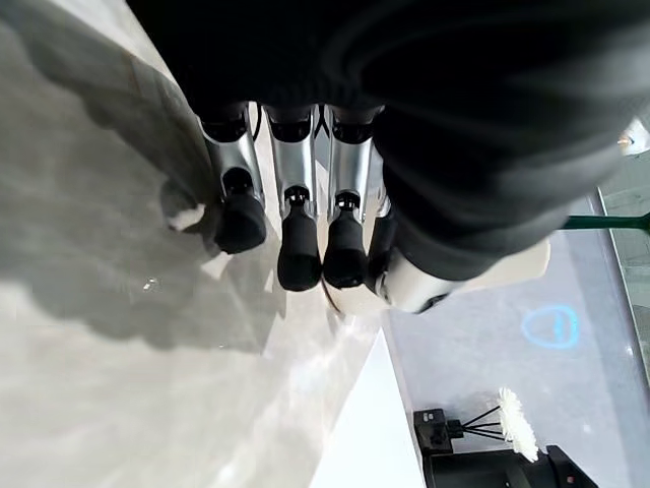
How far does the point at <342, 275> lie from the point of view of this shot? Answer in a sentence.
The distance from the camera to the point at <342, 275> is 11.8 centimetres.
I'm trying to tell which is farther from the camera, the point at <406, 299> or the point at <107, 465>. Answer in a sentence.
Of the point at <406, 299> and the point at <107, 465>, the more remote from the camera is the point at <406, 299>.
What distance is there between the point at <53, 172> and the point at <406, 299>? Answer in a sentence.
The straight-line distance between the point at <53, 172> and the point at <406, 299> is 9.8 centimetres.
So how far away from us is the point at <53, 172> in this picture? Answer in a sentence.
In this image, the depth of the point at <53, 172> is roughly 7.0 centimetres.
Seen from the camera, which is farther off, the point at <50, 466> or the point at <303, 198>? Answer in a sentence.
Seen from the camera, of the point at <50, 466> and the point at <303, 198> the further one is the point at <303, 198>.
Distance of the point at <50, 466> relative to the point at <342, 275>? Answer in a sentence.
The direct distance between the point at <342, 275> and the point at <50, 466> works out to 8.9 centimetres.
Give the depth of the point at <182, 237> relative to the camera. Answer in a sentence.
The distance from the camera to the point at <182, 237> comes out to 10.1 centimetres.
